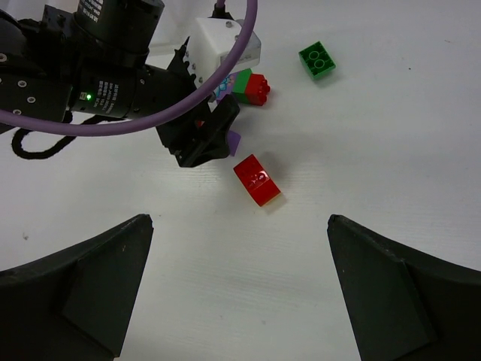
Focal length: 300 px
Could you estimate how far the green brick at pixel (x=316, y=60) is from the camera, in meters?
~0.390 m.
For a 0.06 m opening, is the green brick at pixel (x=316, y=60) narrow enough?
Yes.
